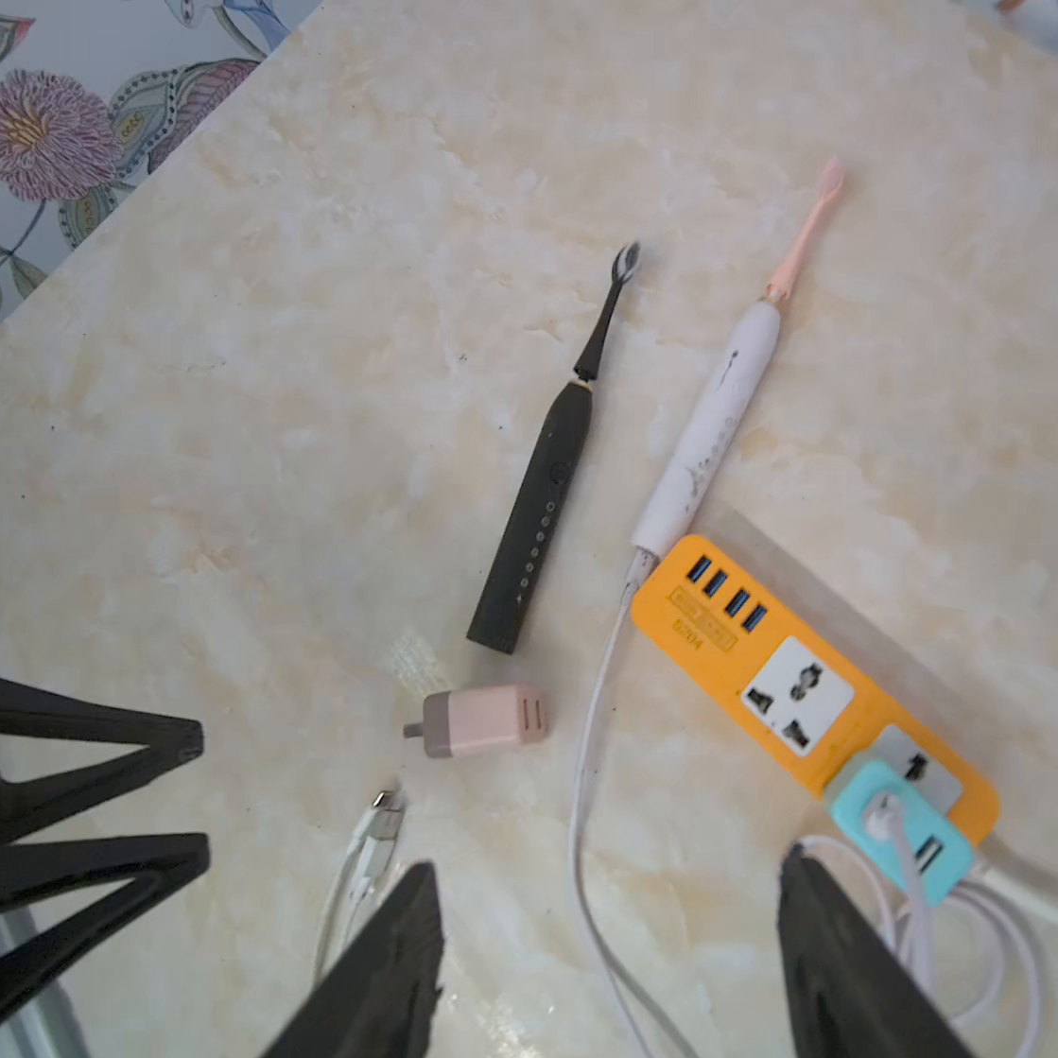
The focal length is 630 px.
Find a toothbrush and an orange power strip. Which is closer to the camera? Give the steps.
Toothbrush: at (524, 549), depth ≈ 31.3 cm
Orange power strip: at (776, 675), depth ≈ 26.5 cm
Comparison: 26.5 < 31.3
Closer to the camera: orange power strip
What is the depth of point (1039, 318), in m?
0.30
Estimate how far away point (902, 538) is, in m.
0.29
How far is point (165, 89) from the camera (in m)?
0.50
